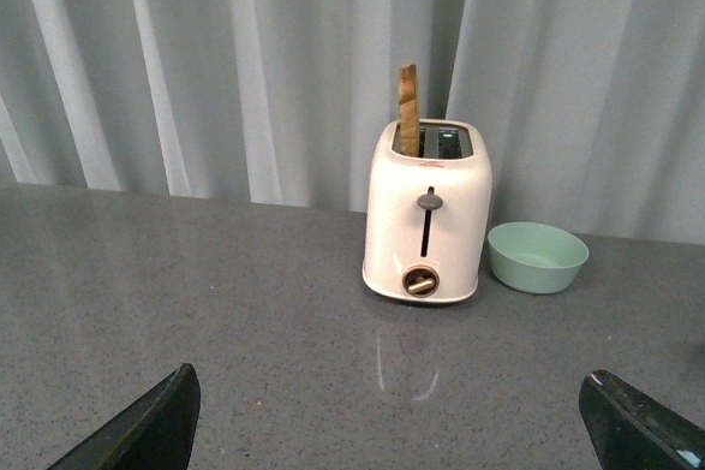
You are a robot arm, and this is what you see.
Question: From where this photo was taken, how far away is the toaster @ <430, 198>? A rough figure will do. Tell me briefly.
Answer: Maybe 46 cm.

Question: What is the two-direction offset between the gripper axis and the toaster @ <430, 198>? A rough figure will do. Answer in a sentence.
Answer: Go 7 cm to the right and 9 cm down.

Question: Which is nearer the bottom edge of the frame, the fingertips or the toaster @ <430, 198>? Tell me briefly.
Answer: The fingertips are nearer the bottom of the frame than the toaster @ <430, 198>.

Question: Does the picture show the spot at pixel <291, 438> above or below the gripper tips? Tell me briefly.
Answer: In the picture, the spot at pixel <291, 438> is below the gripper tips.

